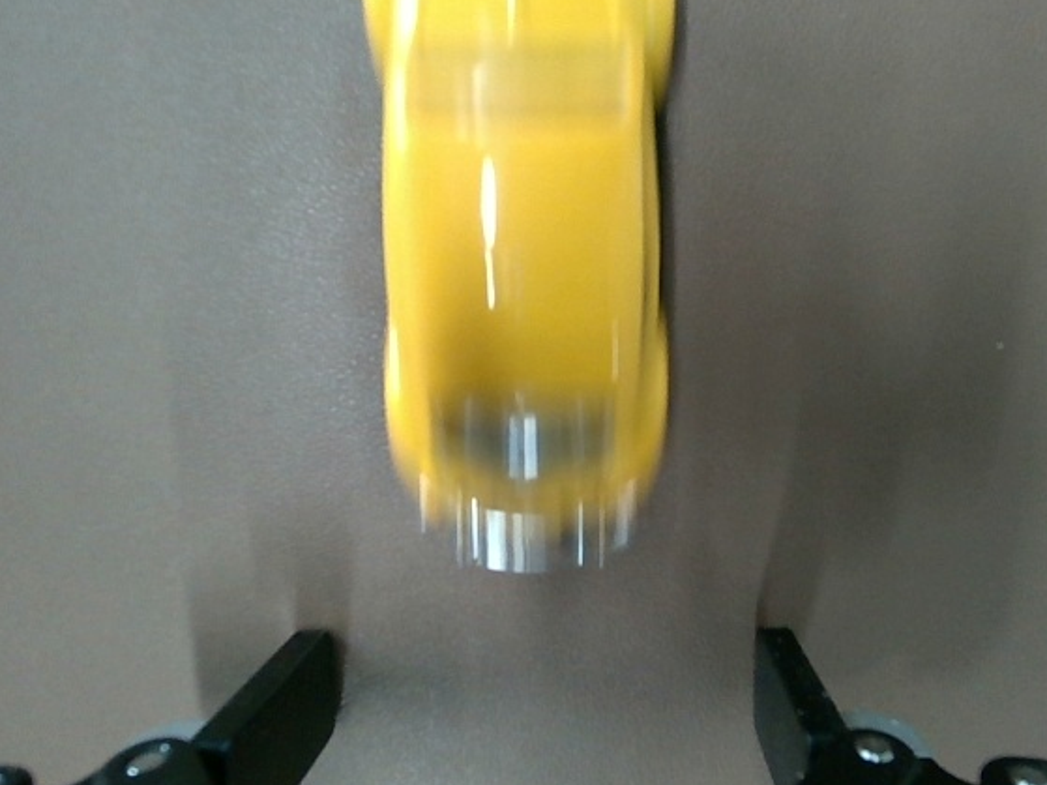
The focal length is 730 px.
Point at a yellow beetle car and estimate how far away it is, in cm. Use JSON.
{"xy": [519, 23], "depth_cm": 10.4}
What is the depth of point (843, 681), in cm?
14.7
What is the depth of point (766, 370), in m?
0.137
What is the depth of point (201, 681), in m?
0.142
